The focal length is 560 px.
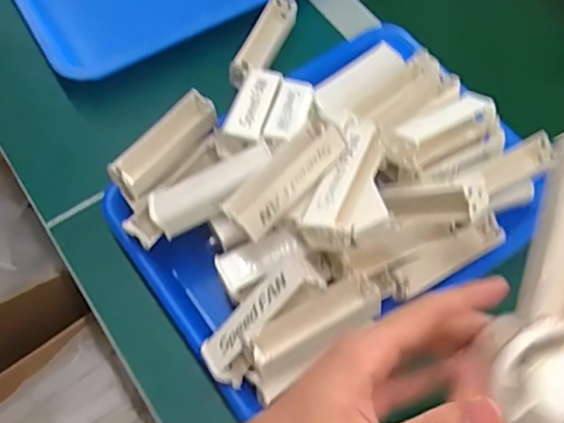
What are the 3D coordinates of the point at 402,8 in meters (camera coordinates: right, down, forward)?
(0.260, -0.438, 1.221)

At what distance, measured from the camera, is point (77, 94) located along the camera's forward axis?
23.27 inches

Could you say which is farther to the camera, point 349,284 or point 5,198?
point 5,198

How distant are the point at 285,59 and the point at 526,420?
1.420 ft

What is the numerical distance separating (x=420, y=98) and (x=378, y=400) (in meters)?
0.289

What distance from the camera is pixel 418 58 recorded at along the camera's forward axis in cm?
51.2

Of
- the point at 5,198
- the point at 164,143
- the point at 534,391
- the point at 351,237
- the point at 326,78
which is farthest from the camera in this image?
the point at 5,198

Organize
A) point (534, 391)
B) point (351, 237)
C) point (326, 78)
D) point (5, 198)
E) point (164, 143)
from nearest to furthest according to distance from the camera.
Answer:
point (534, 391) < point (351, 237) < point (164, 143) < point (326, 78) < point (5, 198)

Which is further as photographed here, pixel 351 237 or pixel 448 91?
pixel 448 91

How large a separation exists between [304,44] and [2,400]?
2.010 feet

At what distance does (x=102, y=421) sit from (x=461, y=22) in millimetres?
1014

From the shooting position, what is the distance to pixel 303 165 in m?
0.397

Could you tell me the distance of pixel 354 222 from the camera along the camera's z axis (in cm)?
40.4

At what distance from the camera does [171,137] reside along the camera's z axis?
18.71 inches

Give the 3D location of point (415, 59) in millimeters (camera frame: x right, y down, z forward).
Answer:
(122, -139, 515)

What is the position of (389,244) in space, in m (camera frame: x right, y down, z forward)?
(0.085, 0.026, 0.444)

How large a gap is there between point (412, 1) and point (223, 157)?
91.8 cm

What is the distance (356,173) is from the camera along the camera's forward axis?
1.333ft

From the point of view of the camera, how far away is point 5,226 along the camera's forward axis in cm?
89.7

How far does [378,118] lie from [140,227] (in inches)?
8.54

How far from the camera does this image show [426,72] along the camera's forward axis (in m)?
0.504

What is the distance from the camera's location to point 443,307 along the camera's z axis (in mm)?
275

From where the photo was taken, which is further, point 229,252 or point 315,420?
point 229,252
